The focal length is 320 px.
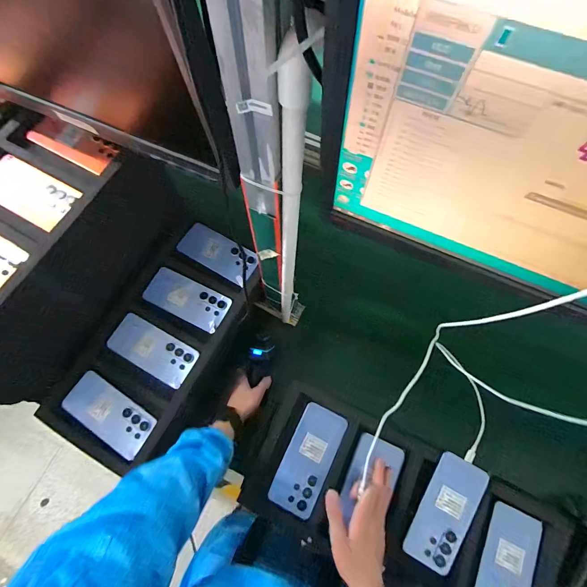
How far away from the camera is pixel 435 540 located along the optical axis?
0.501 metres

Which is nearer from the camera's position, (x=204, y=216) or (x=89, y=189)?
(x=89, y=189)

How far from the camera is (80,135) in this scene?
54.4cm

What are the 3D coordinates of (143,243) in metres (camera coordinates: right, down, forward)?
(-0.294, -0.099, 0.627)

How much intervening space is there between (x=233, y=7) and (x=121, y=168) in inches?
16.14

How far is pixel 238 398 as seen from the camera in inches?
24.19

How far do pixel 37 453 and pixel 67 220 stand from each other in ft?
4.504

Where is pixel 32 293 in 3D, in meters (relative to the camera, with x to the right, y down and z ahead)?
(-0.384, 0.000, 0.472)

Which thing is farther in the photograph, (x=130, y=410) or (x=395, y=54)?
(x=130, y=410)

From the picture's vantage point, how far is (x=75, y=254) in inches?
20.22

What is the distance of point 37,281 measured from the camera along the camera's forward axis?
0.469m

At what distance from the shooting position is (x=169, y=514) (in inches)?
15.22

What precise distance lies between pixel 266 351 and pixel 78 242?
0.388 m

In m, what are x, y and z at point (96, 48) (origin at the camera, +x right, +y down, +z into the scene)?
(-0.347, -0.431, 0.563)

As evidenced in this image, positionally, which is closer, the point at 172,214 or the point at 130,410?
the point at 130,410

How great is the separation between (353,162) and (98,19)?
57.6 cm

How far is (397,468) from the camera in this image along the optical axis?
0.533 m

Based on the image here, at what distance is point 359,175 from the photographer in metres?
0.274

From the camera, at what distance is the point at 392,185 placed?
0.886ft

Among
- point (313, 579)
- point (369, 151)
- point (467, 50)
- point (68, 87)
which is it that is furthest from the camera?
point (68, 87)

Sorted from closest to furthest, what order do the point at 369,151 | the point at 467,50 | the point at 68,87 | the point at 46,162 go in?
the point at 467,50
the point at 369,151
the point at 46,162
the point at 68,87

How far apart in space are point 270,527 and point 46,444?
4.401 ft

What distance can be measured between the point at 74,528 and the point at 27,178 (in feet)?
1.666
